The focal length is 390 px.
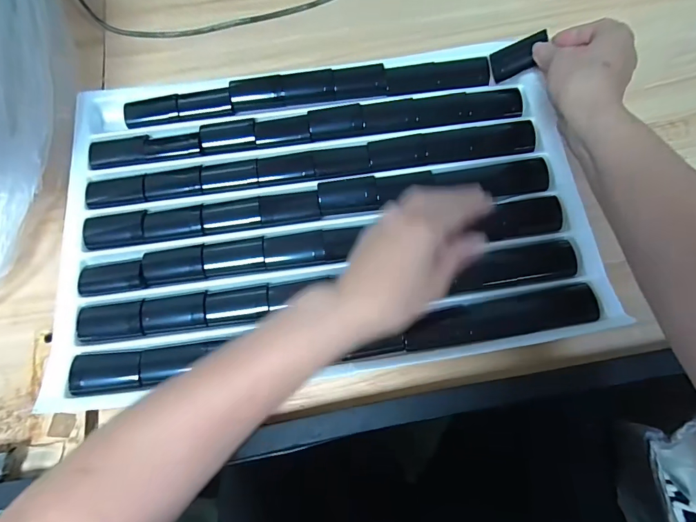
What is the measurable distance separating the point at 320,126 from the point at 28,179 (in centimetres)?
28.0

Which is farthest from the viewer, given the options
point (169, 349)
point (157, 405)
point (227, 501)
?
point (227, 501)

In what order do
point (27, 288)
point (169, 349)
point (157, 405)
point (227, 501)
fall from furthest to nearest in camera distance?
point (227, 501)
point (27, 288)
point (169, 349)
point (157, 405)

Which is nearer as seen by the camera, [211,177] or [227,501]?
[211,177]

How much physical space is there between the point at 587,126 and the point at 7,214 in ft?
1.641

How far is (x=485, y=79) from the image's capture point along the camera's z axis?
0.426 meters

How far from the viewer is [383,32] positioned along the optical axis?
19.57 inches

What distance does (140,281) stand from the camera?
1.189ft

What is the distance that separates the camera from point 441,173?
0.390 metres

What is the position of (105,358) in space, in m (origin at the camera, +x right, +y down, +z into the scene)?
(-0.213, 0.086, 0.338)

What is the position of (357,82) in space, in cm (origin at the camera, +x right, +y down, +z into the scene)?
(1.0, -19.7, 42.6)

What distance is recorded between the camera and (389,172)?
0.388 m

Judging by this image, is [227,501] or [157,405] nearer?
[157,405]

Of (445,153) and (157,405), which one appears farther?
(445,153)

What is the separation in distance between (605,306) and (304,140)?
1.076ft

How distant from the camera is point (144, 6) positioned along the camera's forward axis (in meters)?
0.484

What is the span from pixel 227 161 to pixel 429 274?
243 mm

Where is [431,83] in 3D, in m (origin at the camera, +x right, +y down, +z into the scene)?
(0.092, -0.197, 0.429)

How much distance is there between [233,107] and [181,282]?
200 millimetres

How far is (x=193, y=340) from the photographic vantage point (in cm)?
34.5

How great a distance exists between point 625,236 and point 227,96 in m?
0.398

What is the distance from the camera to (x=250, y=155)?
401mm

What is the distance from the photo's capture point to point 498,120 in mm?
407
